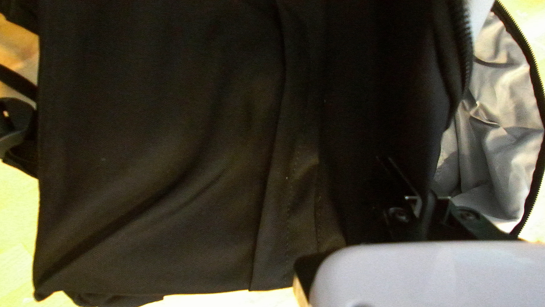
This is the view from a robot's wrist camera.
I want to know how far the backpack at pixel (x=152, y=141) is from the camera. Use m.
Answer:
Depth: 0.189 metres.
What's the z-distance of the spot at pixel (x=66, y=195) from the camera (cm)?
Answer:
Estimated at 17.6 centimetres.
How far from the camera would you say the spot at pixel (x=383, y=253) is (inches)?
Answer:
Somewhere near 3.1 inches.
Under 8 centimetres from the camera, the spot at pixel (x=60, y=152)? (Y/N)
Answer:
N.
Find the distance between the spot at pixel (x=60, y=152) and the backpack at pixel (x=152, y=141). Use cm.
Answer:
~5.2 centimetres
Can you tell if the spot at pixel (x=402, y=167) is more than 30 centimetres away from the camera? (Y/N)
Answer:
N.
